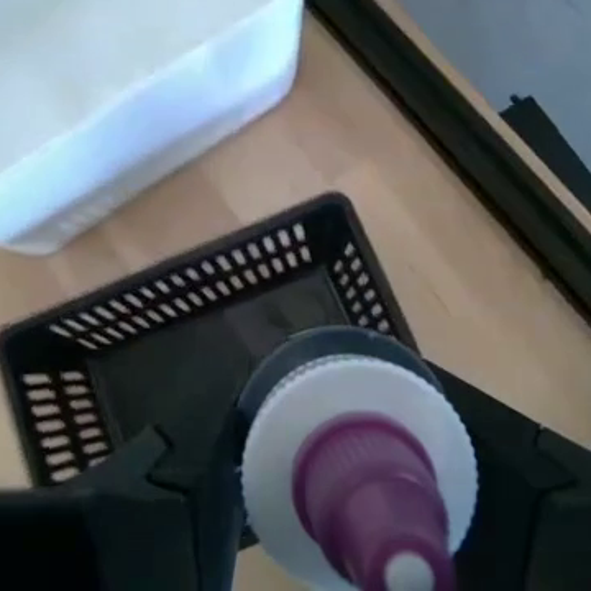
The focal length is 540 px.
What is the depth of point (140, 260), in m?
0.270
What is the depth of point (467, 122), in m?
0.251
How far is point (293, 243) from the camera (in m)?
0.231
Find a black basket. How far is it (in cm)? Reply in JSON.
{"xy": [204, 312], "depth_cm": 25.9}
